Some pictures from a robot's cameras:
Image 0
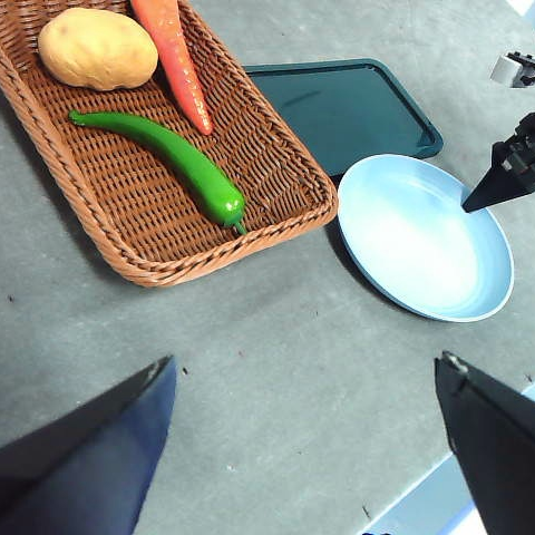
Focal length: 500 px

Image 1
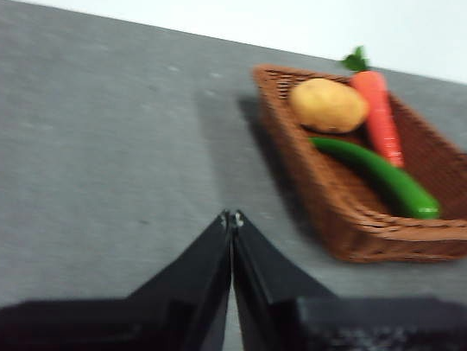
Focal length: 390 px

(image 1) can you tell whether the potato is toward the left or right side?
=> right
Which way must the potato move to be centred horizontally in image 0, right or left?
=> right
